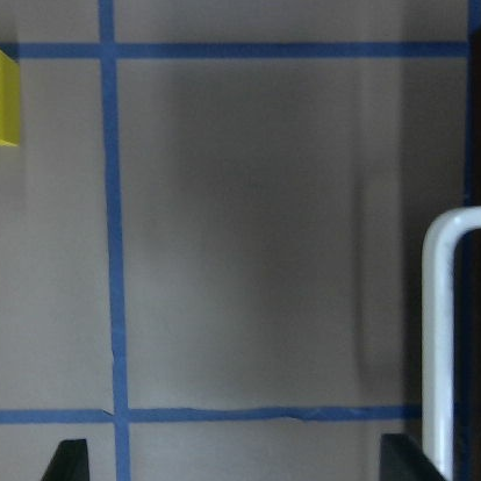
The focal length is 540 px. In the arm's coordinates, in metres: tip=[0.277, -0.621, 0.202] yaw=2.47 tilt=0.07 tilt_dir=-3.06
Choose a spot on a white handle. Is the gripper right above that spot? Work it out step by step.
White handle: at (454, 223)
Spot straight below the gripper: (196, 325)
Error right in the image ≈ 0.094 m
Error up in the image ≈ 0.067 m
Image right, in the arm's axes = (cos(yaw), sin(yaw)) = (cos(2.47), sin(2.47)) = (-0.783, 0.622)
Image up, in the arm's axes = (-sin(yaw), cos(yaw)) = (-0.622, -0.783)
Move = error right · image right + error up · image up = 0.094 · (-0.783, 0.622) + 0.067 · (-0.622, -0.783) = (-0.115, 0.006) m
Target = tip + move = (0.277, -0.621) + (-0.115, 0.006) = (0.162, -0.615) m
Distance to move = √((-0.115)² + 0.006²) = 0.115 m
Lined up (within 0.02 m)? 0.115 ≥ 0.02, so no
